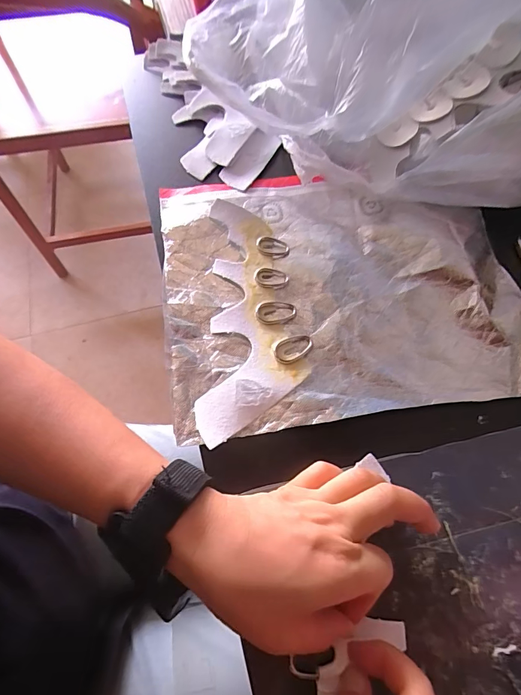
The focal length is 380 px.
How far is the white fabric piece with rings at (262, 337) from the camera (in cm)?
30.9
